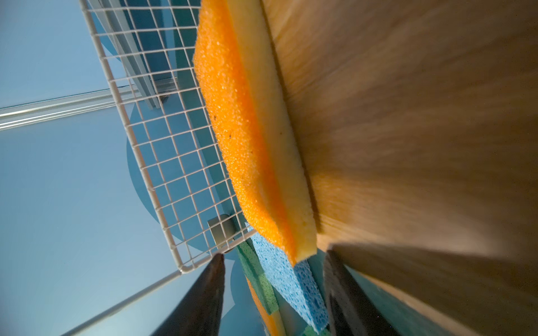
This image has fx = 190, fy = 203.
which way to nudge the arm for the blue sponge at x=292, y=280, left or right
Right

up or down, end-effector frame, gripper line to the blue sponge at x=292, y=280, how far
52 mm down

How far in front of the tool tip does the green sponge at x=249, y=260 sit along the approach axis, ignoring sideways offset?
Approximately 150 mm

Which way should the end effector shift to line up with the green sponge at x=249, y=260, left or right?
Left

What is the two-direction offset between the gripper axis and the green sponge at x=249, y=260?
34 mm left; 195 mm down

